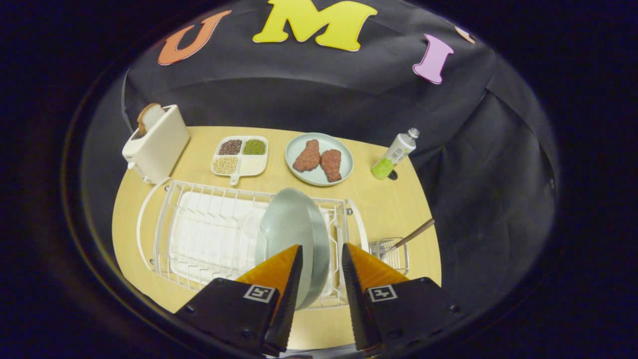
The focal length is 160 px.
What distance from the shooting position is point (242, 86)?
1.329 feet

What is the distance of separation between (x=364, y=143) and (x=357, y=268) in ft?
1.94

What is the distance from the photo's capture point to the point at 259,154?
0.44 m

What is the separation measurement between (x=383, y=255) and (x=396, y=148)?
1.048 feet

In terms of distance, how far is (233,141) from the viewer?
454 millimetres

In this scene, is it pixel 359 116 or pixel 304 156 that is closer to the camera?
pixel 304 156

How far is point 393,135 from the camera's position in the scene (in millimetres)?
697

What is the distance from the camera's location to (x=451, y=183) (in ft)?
2.25

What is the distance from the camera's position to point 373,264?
0.10 m

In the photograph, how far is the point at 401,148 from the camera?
38.9cm

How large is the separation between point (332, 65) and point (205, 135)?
53.9cm

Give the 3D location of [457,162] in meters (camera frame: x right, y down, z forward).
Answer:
(0.744, -0.136, 0.645)

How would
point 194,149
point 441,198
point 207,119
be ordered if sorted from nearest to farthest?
point 194,149 → point 207,119 → point 441,198

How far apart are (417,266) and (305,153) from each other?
1.688 feet

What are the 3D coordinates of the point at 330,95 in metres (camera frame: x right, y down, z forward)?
(0.024, -0.369, 0.499)

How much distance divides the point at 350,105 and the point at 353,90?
76 mm

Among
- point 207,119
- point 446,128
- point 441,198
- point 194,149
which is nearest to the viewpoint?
point 194,149

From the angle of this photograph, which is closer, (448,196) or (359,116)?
(359,116)

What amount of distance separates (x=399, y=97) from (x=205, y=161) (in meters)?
0.75

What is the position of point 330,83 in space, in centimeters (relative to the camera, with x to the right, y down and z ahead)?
(2.3, -40.0, 45.1)

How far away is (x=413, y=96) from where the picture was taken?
1.593 feet

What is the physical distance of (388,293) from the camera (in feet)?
0.20

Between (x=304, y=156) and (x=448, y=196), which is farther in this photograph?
(x=448, y=196)
